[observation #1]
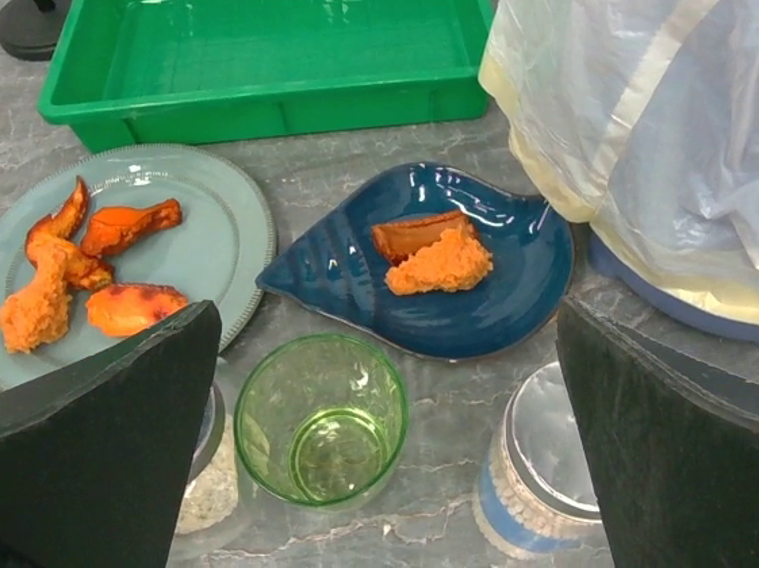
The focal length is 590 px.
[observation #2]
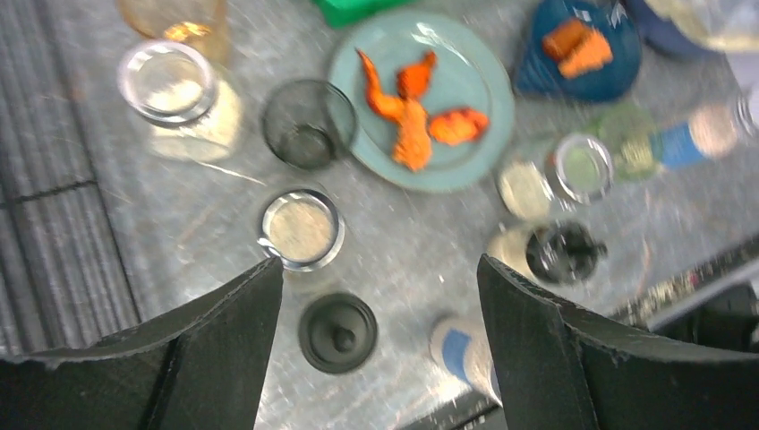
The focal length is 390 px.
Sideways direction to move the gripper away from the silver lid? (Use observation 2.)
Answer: right
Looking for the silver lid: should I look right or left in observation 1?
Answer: right
